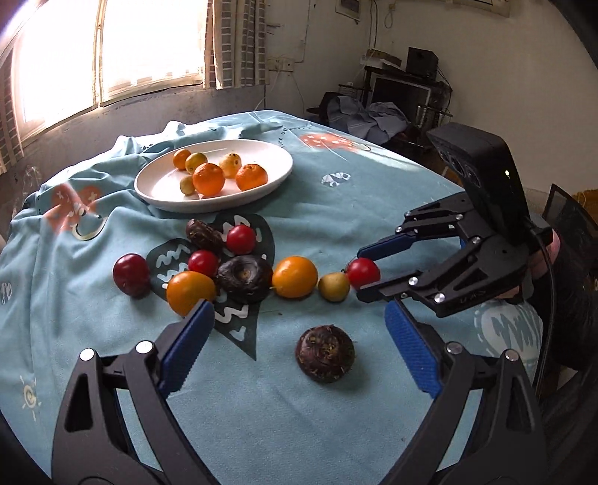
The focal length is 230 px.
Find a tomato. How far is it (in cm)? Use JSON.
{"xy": [242, 236], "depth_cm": 22.2}
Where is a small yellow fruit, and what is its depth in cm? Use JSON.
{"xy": [333, 285], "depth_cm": 18.7}
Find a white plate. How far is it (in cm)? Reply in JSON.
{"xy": [156, 182], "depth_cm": 31.6}
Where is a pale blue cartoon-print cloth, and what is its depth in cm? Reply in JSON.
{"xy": [254, 418], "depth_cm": 11.4}
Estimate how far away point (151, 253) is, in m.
0.21
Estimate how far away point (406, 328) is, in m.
0.09
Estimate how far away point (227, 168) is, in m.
0.33
